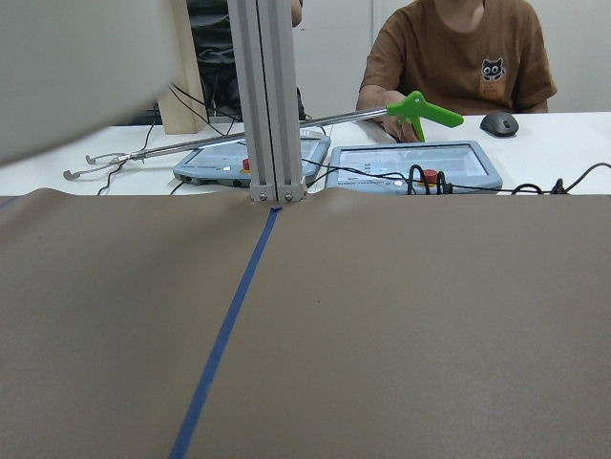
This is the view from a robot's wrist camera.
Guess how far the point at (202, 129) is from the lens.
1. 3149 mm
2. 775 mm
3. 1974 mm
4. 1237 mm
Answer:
4
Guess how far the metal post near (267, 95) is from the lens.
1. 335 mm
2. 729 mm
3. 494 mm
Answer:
3
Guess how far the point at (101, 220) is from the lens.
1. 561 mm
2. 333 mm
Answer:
1
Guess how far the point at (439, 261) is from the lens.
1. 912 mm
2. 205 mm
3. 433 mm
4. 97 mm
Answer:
3
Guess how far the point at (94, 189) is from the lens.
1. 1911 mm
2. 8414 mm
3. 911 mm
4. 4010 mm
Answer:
3
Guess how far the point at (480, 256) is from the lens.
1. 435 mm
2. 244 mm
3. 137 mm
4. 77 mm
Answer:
1
